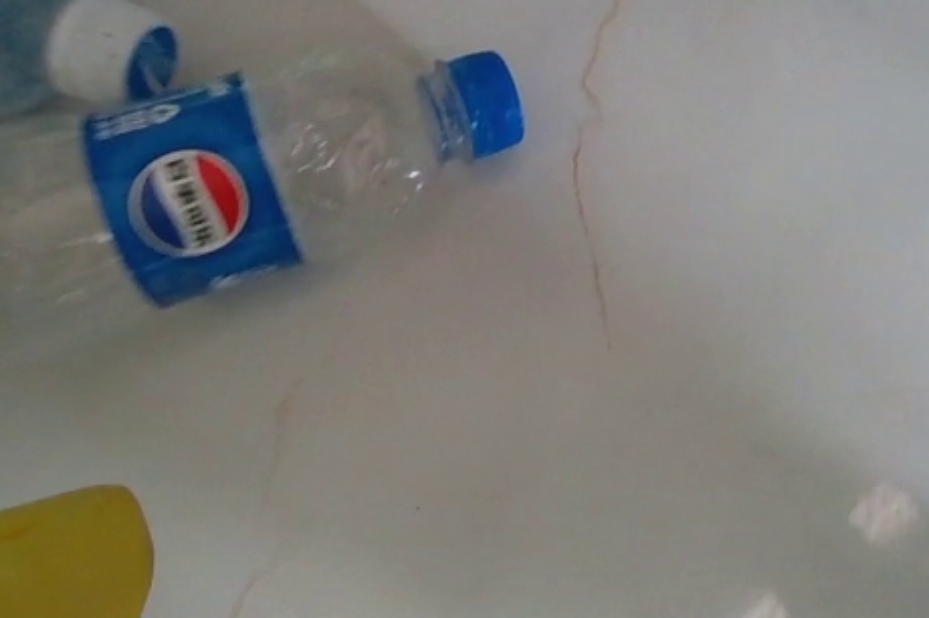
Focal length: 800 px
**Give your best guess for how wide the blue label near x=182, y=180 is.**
~40 mm.

